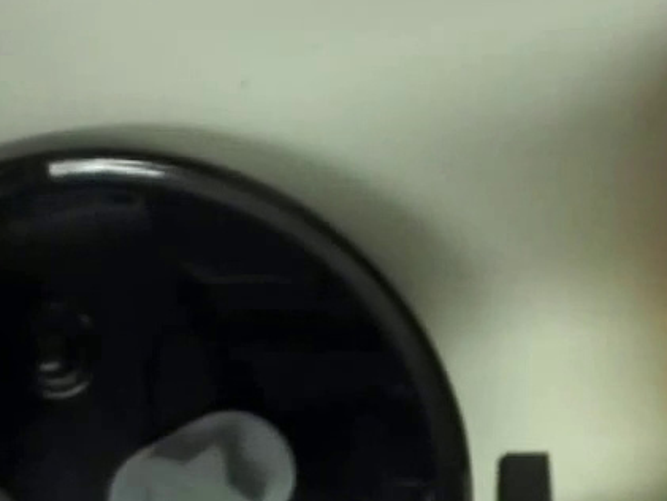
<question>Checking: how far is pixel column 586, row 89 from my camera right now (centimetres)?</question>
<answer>19.6 centimetres, roughly.</answer>
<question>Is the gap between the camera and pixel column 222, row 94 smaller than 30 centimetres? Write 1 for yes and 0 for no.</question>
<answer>1</answer>
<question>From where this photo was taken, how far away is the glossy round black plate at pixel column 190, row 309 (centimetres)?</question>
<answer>The glossy round black plate at pixel column 190, row 309 sits about 19.6 centimetres away.</answer>
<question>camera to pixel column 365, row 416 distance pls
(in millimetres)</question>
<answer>Roughly 196 millimetres from the viewpoint.</answer>
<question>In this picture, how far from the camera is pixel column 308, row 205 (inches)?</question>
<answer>I'd estimate 8.0 inches.</answer>
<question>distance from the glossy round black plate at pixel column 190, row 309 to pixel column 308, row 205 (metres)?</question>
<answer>Approximately 0.027 metres.</answer>
